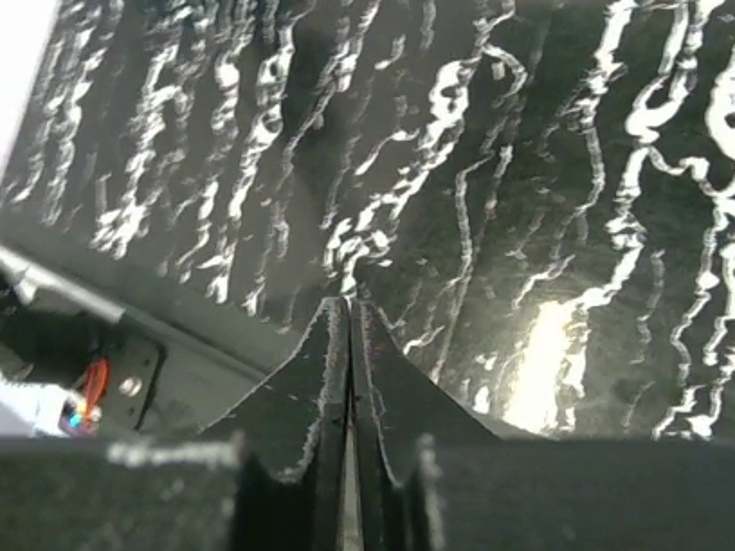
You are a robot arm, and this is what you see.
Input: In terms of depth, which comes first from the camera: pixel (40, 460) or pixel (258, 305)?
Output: pixel (40, 460)
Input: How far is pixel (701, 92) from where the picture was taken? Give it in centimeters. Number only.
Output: 36.3
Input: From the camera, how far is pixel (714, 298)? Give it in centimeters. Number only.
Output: 34.6
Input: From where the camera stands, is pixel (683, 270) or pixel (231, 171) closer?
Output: pixel (683, 270)
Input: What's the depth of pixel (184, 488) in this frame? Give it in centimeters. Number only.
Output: 4.0
